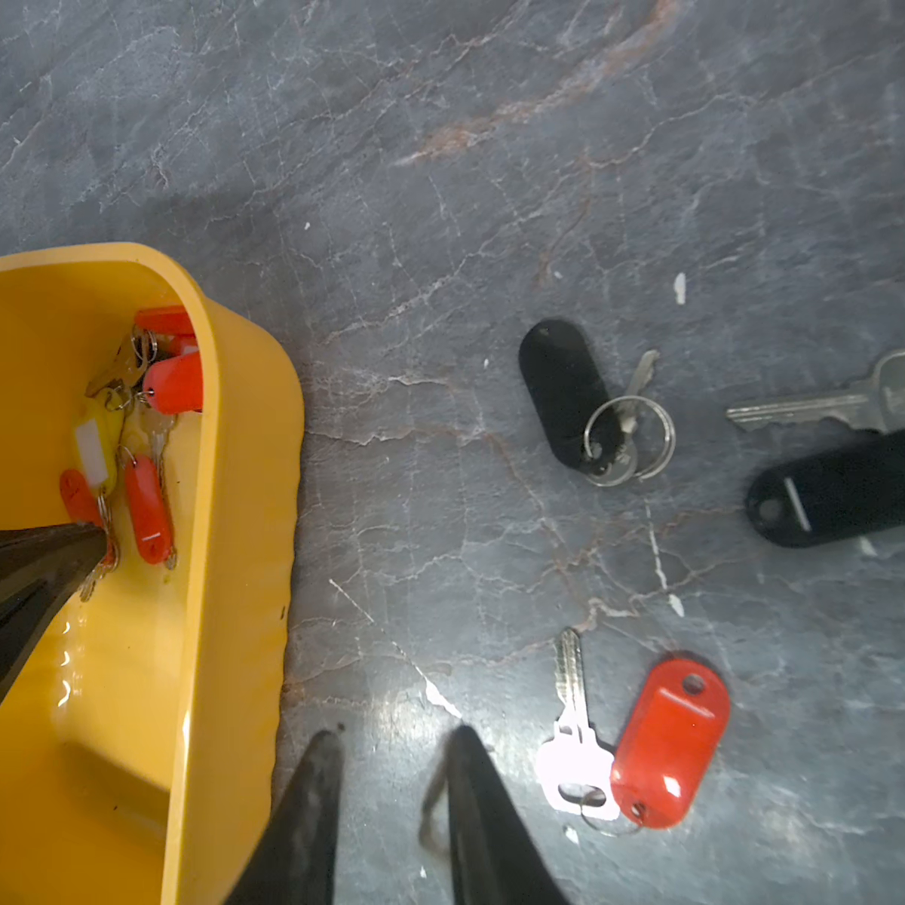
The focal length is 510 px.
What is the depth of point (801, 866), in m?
0.139
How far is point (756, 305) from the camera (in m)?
0.148
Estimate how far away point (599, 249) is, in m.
0.166
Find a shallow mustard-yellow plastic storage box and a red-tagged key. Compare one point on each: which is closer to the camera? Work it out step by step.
Shallow mustard-yellow plastic storage box: at (124, 749), depth ≈ 24.9 cm
Red-tagged key: at (682, 708), depth ≈ 14.9 cm
Depths: 14.9 < 24.9
Closer: red-tagged key
